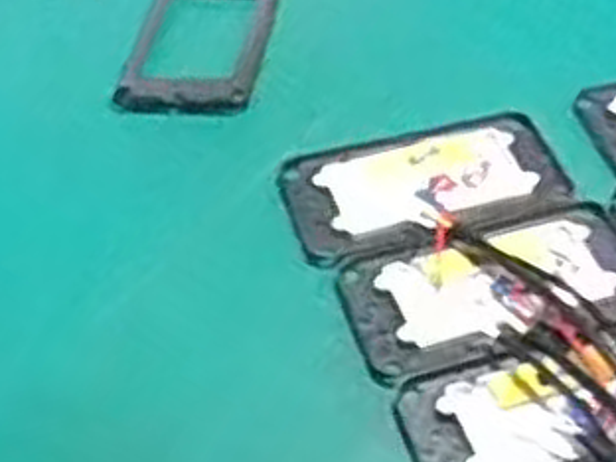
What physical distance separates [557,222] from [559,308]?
0.241 feet

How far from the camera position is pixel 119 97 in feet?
2.760

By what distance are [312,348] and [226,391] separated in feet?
0.160

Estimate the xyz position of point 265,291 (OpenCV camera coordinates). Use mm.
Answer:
(-22, 32, 707)

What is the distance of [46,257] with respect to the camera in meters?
0.734

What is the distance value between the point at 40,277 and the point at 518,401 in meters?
0.270

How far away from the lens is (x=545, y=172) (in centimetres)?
75.7

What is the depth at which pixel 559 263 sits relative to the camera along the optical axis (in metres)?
0.698

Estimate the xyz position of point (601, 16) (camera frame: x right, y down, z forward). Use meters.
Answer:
(0.205, -0.150, 0.893)

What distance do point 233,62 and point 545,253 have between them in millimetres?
269

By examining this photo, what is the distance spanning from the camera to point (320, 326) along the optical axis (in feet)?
2.238

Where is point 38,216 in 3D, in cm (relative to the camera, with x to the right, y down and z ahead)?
(-15.2, -0.9, 75.5)

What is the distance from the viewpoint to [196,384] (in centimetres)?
67.6

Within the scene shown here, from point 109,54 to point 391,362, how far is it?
0.340 metres

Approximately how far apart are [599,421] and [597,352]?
43 millimetres

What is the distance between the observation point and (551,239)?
0.708m

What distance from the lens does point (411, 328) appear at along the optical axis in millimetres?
673

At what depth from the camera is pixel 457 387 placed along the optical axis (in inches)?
25.26
